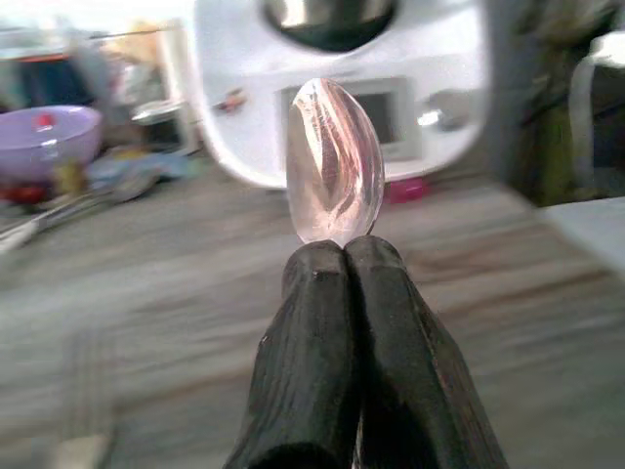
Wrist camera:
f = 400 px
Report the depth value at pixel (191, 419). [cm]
About 18.2 cm.
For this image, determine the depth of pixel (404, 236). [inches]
About 12.2 in.
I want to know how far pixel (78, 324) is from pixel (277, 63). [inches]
About 11.2 in.
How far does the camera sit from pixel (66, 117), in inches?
About 19.5 in.
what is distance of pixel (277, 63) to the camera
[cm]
About 38.4 cm.
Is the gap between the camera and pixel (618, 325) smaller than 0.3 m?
Yes.
